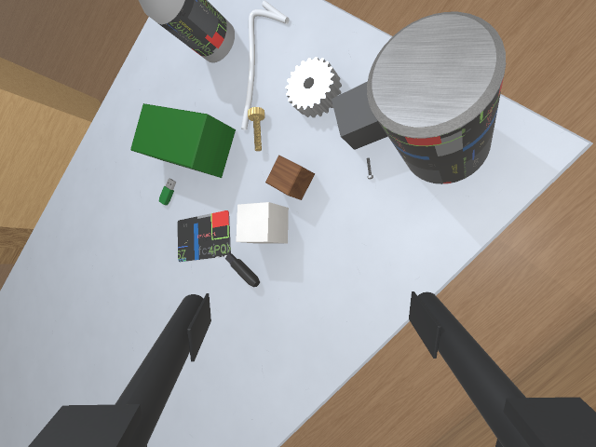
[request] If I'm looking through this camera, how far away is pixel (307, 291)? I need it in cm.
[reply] 31.3 cm
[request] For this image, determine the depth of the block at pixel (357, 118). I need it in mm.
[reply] 266 mm
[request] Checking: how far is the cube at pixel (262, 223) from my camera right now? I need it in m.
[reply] 0.301 m
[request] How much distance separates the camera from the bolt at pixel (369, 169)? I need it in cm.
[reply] 29.2 cm
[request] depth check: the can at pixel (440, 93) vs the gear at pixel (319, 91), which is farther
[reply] The gear
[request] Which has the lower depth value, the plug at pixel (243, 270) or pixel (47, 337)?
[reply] The plug at pixel (243, 270)
